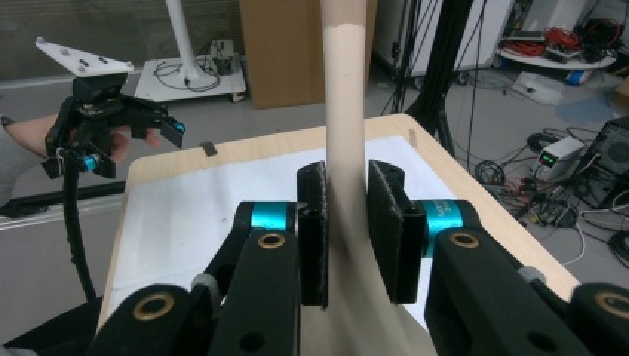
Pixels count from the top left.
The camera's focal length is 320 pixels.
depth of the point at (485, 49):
2151 millimeters
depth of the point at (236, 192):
524 millimeters
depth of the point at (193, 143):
1716 millimeters
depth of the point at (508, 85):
2262 millimeters
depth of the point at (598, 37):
2331 millimeters
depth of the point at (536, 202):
1364 millimeters
